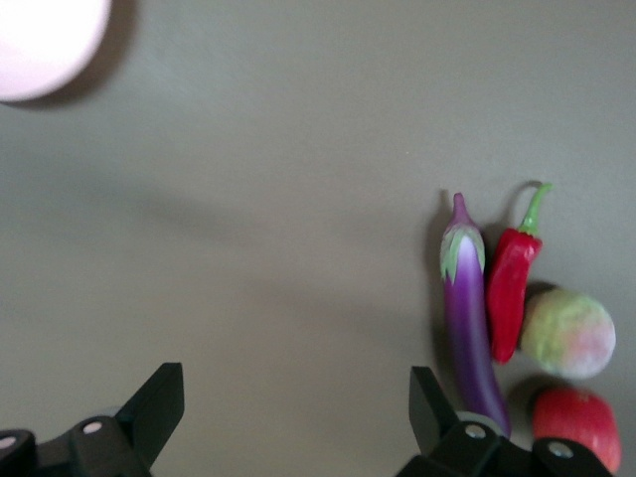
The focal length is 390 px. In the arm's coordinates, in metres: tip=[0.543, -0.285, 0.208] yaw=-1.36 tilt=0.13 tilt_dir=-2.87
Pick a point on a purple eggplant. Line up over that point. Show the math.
Purple eggplant: pixel (462, 257)
Where the gripper would land: (308, 261)
Gap right in the image: about 0.134 m
Gap up in the image: about 0.010 m
Image right, in the arm's axes = (cos(yaw), sin(yaw)) = (cos(-1.36), sin(-1.36)) = (0.209, -0.978)
Image up, in the arm's axes = (-sin(yaw), cos(yaw)) = (0.978, 0.209)
Move = gap right * image right + gap up * image up = 0.134 * (0.209, -0.978) + 0.010 * (0.978, 0.209) = (0.038, -0.129) m
Target = tip + move = (0.543, -0.285) + (0.038, -0.129) = (0.581, -0.414) m
Length of the move = sqrt(0.038^2 + (-0.129)^2) = 0.134 m
Already lined up (within 0.02 m)? 0.134 >= 0.02, so no
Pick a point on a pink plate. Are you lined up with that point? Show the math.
Pink plate: pixel (50, 37)
Where the gripper would land: (308, 261)
Gap right in the image: about -0.206 m
Gap up in the image: about 0.198 m
Image right, in the arm's axes = (cos(yaw), sin(yaw)) = (cos(-1.36), sin(-1.36)) = (0.209, -0.978)
Image up, in the arm's axes = (-sin(yaw), cos(yaw)) = (0.978, 0.209)
Move = gap right * image right + gap up * image up = -0.206 * (0.209, -0.978) + 0.198 * (0.978, 0.209) = (0.151, 0.243) m
Target = tip + move = (0.543, -0.285) + (0.151, 0.243) = (0.694, -0.042) m
Length of the move = sqrt(0.151^2 + 0.243^2) = 0.286 m
Lined up (within 0.02 m)? 0.286 >= 0.02, so no
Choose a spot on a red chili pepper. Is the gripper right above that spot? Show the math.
Red chili pepper: pixel (520, 245)
Where the gripper would land: (308, 261)
Gap right in the image: about 0.186 m
Gap up in the image: about 0.018 m
Image right, in the arm's axes = (cos(yaw), sin(yaw)) = (cos(-1.36), sin(-1.36)) = (0.209, -0.978)
Image up, in the arm's axes = (-sin(yaw), cos(yaw)) = (0.978, 0.209)
Move = gap right * image right + gap up * image up = 0.186 * (0.209, -0.978) + 0.018 * (0.978, 0.209) = (0.056, -0.178) m
Target = tip + move = (0.543, -0.285) + (0.056, -0.178) = (0.599, -0.463) m
Length of the move = sqrt(0.056^2 + (-0.178)^2) = 0.187 m
Lined up (within 0.02 m)? 0.187 >= 0.02, so no
